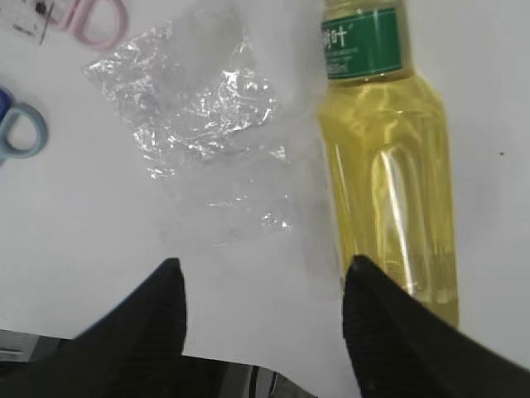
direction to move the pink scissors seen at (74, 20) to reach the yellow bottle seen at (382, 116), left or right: right
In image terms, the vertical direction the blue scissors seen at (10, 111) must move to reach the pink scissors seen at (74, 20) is up.
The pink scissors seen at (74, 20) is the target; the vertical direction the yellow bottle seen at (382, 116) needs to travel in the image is up.
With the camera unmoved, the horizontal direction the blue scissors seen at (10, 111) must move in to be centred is right.
